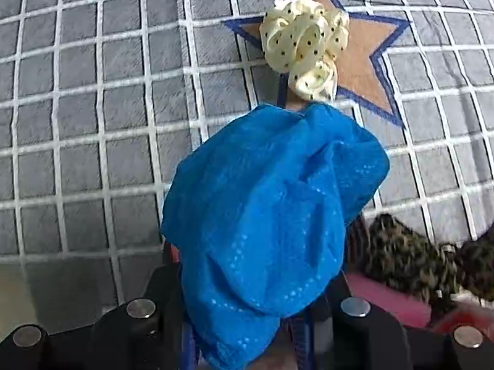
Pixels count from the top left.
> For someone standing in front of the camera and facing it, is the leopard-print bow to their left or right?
left
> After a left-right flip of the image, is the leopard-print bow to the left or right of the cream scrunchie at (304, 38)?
left
